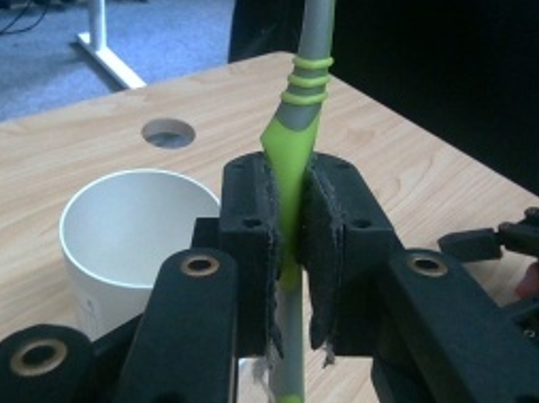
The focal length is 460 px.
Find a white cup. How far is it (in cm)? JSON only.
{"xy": [128, 216], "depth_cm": 25.1}
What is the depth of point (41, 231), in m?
0.32
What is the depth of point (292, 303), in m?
0.10
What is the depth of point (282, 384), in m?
0.10
